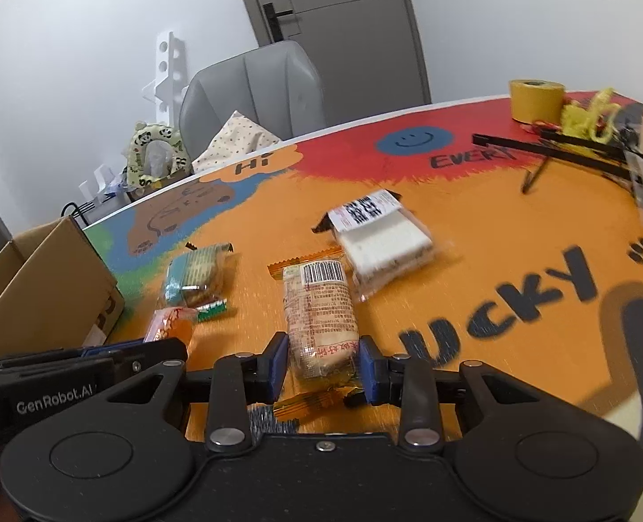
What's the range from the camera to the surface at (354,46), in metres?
approx. 1.548 m

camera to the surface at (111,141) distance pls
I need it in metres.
approx. 1.678 m

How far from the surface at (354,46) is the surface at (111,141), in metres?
approx. 1.560 m

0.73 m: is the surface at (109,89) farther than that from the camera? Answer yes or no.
yes

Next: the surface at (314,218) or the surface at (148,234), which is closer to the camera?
the surface at (314,218)

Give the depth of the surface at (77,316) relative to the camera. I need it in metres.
approx. 0.198 m

